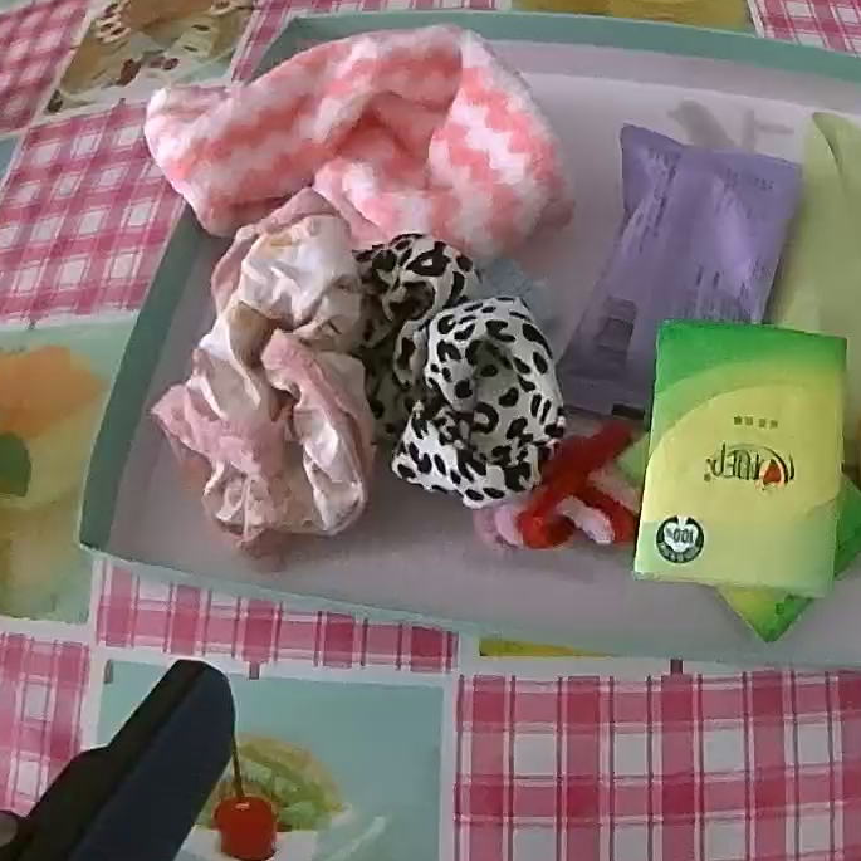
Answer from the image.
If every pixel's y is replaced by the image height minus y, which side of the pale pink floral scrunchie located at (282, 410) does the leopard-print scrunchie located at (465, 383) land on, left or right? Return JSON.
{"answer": "right"}
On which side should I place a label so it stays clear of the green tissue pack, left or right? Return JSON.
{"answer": "left"}
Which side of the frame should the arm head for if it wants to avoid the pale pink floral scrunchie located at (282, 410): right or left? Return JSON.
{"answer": "right"}
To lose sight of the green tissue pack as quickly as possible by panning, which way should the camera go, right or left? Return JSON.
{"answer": "left"}
